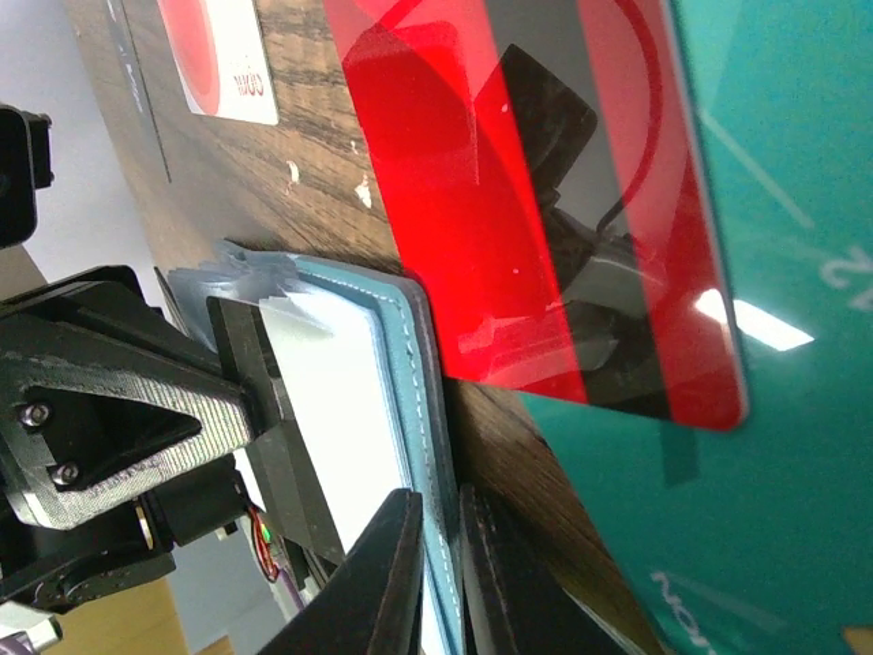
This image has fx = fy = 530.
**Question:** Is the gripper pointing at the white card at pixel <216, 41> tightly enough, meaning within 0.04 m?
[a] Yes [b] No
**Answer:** b

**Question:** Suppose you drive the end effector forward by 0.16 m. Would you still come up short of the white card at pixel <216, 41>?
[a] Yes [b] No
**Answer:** b

